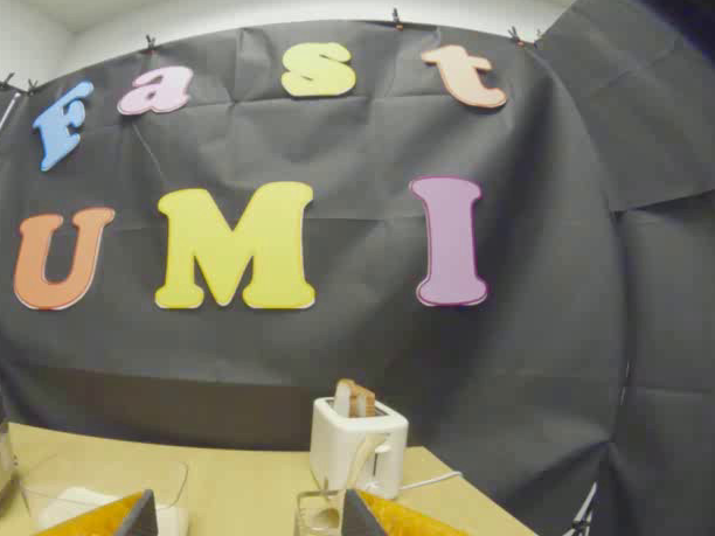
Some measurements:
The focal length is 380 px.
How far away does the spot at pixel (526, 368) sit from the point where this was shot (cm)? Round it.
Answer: around 75 centimeters
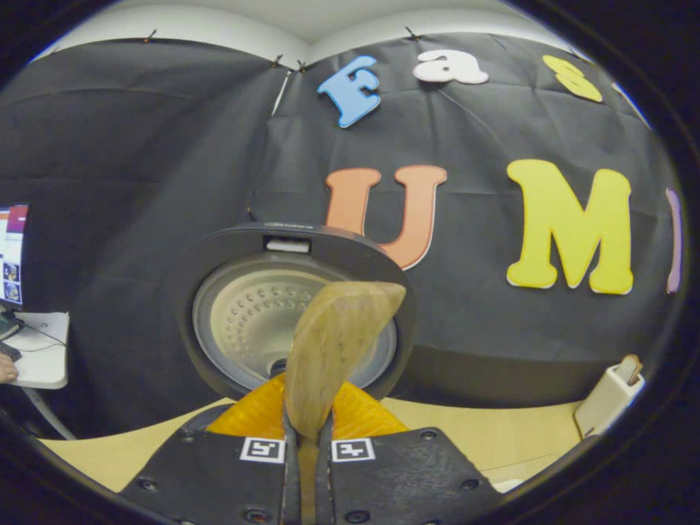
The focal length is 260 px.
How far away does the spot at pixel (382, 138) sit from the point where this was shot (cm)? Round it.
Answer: around 63 centimeters
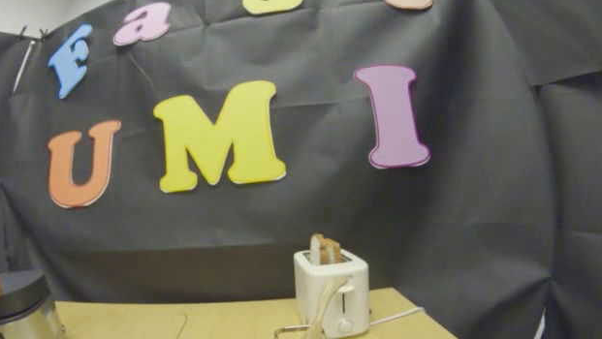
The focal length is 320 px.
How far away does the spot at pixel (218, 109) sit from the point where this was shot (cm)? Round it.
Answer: around 83 centimeters
